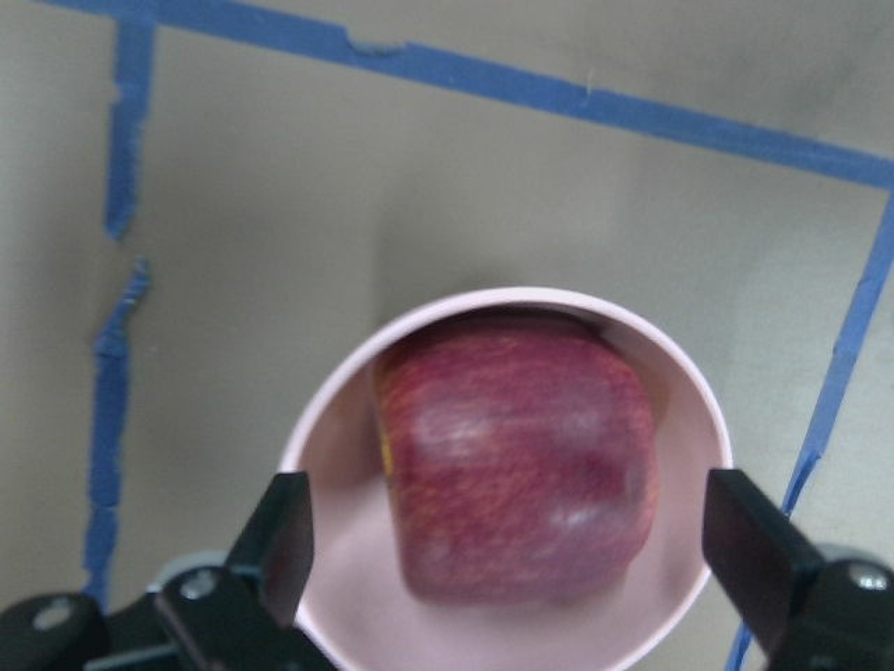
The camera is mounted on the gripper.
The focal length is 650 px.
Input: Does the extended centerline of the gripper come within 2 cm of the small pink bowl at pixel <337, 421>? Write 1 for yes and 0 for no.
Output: 0
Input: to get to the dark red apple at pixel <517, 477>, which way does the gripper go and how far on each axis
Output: Right 0.3 cm, up 0.5 cm, back 0.4 cm.
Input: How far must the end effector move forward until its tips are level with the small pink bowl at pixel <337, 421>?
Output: Roughly 1.6 cm.
